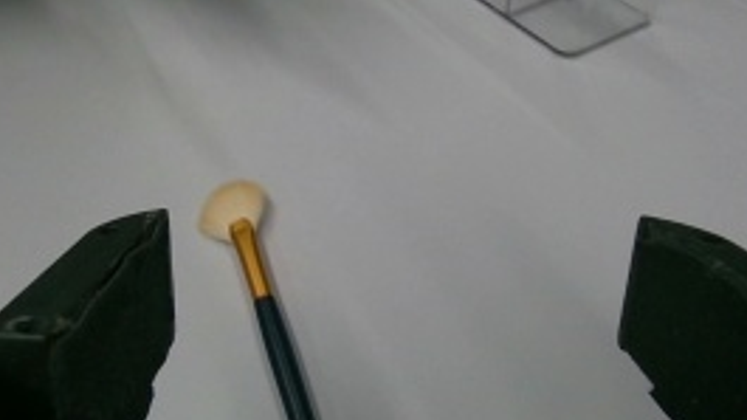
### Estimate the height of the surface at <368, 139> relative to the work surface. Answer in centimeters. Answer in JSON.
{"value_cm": 0.0}

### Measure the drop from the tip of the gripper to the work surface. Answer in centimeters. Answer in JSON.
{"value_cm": 8.6}

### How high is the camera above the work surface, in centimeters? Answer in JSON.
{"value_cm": 17.5}

